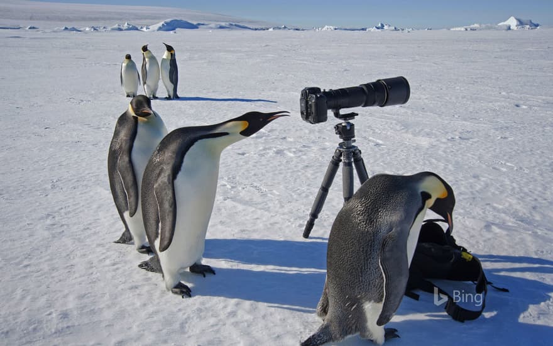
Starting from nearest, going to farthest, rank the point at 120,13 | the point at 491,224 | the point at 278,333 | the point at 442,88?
the point at 278,333 → the point at 491,224 → the point at 442,88 → the point at 120,13

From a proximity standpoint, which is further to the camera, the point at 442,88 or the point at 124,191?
the point at 442,88

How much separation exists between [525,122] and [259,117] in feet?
15.3

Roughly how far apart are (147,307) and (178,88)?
783 cm

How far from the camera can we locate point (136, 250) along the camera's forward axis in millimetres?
2393

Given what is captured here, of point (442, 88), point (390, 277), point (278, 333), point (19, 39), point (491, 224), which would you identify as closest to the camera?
point (390, 277)

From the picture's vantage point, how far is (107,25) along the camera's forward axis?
5056cm

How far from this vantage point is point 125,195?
231 cm

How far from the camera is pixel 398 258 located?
143 cm

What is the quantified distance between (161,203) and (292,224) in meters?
1.03

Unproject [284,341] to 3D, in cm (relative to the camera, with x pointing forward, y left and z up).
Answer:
(164, -3, -62)

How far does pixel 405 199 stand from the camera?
1.52 metres

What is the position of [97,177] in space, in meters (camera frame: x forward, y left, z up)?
(3.58, 1.43, -0.04)

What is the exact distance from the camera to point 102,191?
325 centimetres

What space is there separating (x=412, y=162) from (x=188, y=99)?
4.77 meters

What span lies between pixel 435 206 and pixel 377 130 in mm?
3677

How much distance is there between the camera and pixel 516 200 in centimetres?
308

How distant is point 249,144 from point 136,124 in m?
2.41

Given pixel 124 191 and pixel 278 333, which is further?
pixel 124 191

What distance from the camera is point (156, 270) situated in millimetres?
2146

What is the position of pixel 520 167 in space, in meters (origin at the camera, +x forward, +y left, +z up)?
(3.78, -2.06, 0.05)

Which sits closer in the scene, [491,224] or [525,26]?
[491,224]

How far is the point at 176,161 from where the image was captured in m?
1.89
